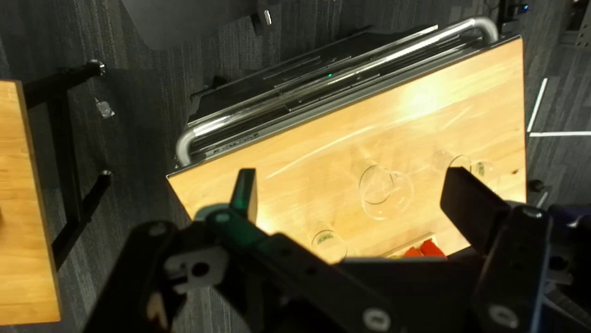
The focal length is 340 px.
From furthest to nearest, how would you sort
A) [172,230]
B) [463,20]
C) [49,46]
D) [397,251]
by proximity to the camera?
[49,46] → [397,251] → [463,20] → [172,230]

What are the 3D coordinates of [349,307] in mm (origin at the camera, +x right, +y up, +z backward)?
(11, -28, -69)

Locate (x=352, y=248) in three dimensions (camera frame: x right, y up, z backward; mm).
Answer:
(125, -178, -749)

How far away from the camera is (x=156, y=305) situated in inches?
3.05

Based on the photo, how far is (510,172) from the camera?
0.747 meters

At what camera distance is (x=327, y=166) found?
67.1 cm

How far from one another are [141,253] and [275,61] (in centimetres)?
146.9

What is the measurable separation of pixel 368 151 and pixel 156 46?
425 mm

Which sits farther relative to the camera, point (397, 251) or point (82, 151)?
point (82, 151)

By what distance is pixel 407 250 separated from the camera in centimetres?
77.5

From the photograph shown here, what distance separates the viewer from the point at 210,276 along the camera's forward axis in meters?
0.115

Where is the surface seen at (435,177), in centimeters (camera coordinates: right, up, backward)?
(29.8, -2.1, -72.5)

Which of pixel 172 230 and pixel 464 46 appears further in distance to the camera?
pixel 464 46

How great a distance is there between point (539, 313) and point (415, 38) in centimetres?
73.5

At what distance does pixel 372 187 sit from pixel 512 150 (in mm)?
320

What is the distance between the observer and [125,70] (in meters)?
1.394

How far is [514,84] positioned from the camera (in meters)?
0.689

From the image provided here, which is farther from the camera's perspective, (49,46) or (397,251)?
(49,46)

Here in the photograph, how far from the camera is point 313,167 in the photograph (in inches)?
26.16

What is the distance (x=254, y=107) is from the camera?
658 millimetres

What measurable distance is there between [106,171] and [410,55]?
1.381 metres

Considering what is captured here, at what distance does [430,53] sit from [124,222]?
1.515 meters

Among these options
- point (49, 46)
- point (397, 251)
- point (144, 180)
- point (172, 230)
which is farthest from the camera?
point (144, 180)
